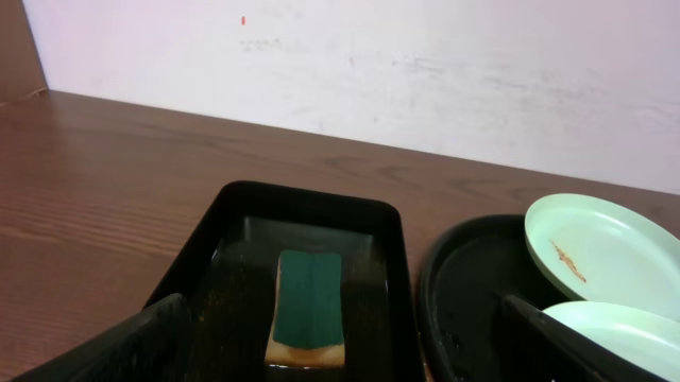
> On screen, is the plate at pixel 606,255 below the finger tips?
No.
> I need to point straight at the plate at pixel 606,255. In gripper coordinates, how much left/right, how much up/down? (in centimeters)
The gripper should go 31.0 centimeters right and 17.3 centimeters down.
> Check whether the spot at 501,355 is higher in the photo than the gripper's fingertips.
No.
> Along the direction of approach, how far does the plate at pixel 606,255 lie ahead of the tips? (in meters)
Roughly 0.259 meters.
